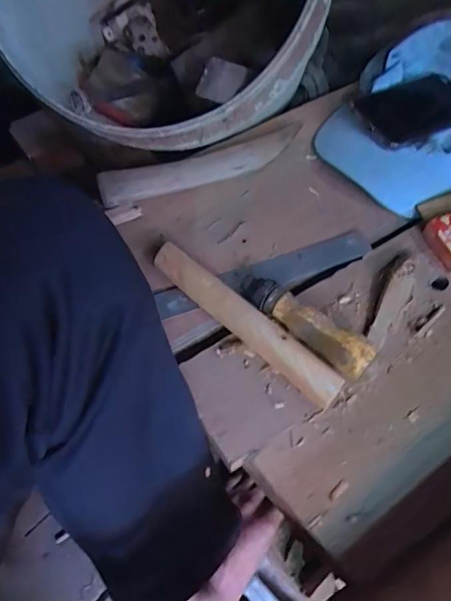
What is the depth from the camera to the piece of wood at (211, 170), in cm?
48.6
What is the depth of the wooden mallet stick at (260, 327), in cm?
40.7
